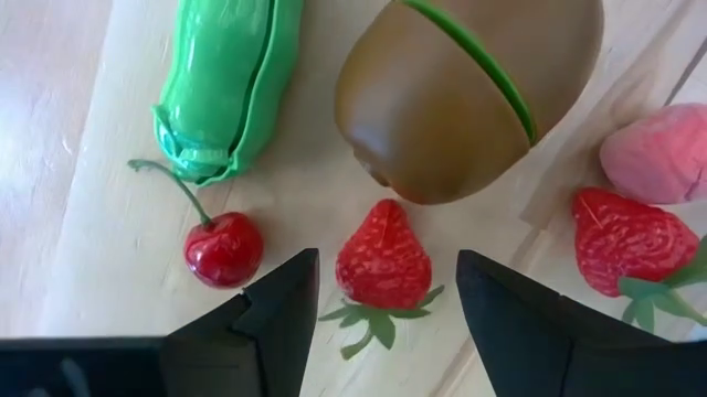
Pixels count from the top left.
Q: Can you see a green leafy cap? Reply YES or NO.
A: YES.
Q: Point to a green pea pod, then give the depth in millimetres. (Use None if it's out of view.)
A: <222, 88>, 96 mm
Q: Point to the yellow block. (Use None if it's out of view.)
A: None
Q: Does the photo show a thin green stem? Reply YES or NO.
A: YES.
